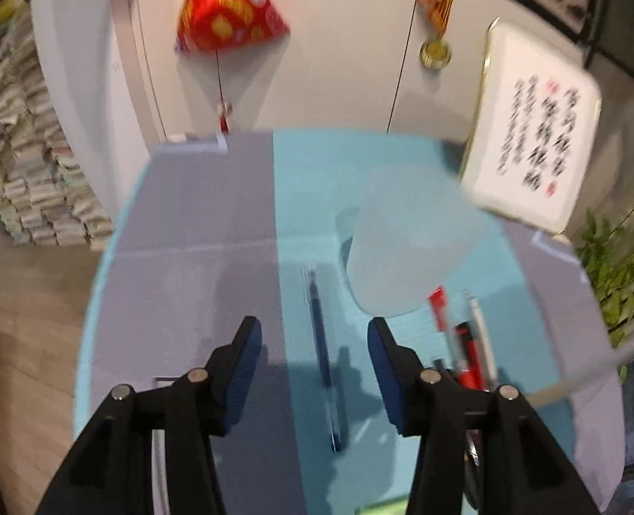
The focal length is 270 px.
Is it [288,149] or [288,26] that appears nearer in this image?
[288,149]

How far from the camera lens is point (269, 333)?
190mm

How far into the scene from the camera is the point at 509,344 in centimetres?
19.0

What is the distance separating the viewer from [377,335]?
105mm

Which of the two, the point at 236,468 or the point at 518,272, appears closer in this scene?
the point at 236,468

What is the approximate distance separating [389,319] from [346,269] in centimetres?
5.3

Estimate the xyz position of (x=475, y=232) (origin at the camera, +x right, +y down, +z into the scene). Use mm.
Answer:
(87, -14, 131)

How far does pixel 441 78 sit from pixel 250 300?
0.577m

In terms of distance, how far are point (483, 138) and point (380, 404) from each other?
11.23 inches

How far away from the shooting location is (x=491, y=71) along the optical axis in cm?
20.0

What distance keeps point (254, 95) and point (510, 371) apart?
1.972ft

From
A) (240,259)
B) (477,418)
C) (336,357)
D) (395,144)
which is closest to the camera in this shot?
(477,418)

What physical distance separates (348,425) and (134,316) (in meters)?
0.184

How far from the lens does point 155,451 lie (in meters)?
0.127

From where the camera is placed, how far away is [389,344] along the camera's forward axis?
0.095 metres

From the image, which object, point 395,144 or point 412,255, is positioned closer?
point 412,255

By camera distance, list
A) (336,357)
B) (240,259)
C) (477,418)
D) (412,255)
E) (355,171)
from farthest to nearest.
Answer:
(355,171)
(240,259)
(336,357)
(412,255)
(477,418)

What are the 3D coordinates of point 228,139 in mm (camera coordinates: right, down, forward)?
(-119, -159, 327)

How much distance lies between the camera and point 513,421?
5.0 cm

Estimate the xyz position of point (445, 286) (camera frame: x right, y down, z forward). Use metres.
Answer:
(0.113, 0.026, 0.221)

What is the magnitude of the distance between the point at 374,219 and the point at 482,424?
0.360 feet

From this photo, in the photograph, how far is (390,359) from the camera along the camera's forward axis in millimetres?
87

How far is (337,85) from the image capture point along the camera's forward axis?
471 mm
